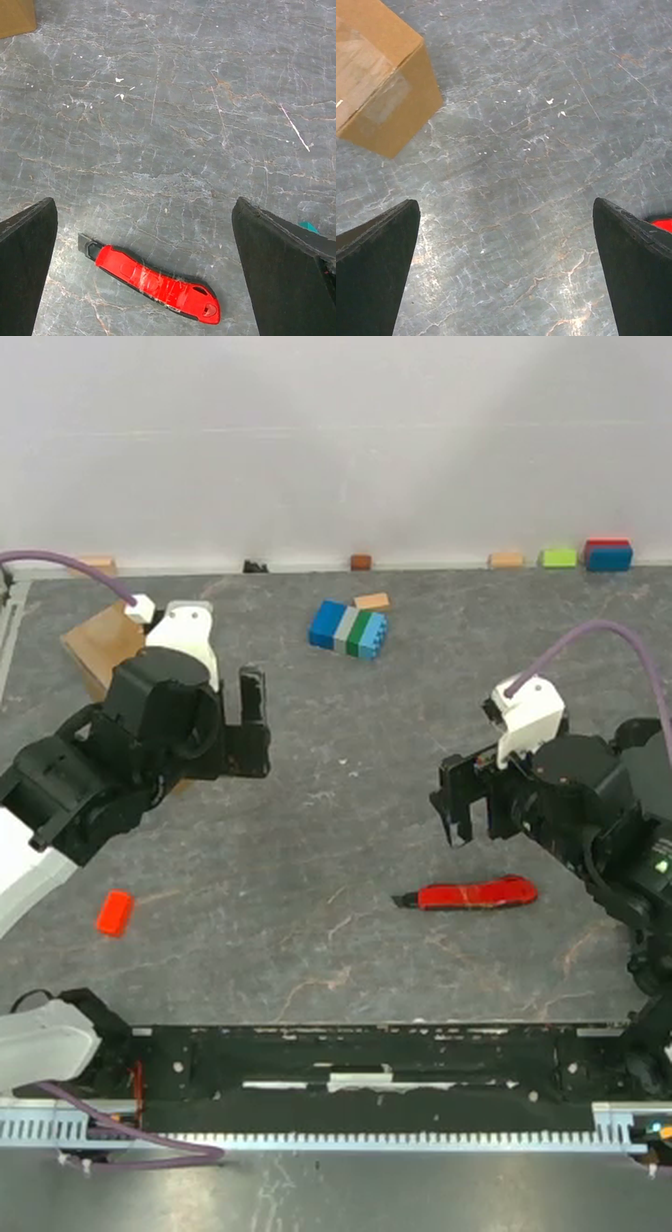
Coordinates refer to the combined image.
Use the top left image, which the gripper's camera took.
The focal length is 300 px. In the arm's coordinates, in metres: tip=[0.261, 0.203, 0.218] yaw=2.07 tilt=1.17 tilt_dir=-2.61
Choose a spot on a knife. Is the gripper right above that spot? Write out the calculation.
Knife: pixel (149, 281)
Where the gripper would land: (157, 234)
Error right in the picture ≈ -0.008 m
Error up in the picture ≈ -0.050 m
Picture right, in the arm's axes = (cos(yaw), sin(yaw)) = (cos(2.07), sin(2.07)) = (-0.479, 0.878)
Picture up, in the arm's axes = (-sin(yaw), cos(yaw)) = (-0.878, -0.479)
Move = error right × picture right + error up × picture up = -0.008 × (-0.479, 0.878) + (-0.050) × (-0.878, -0.479) = (0.048, 0.017) m
New position = tip + move = (0.261, 0.203) + (0.048, 0.017) = (0.309, 0.220) m
Length of the move = √(0.048² + 0.017²) = 0.051 m
Lined up (within 0.02 m)? 0.051 ≥ 0.02, so no
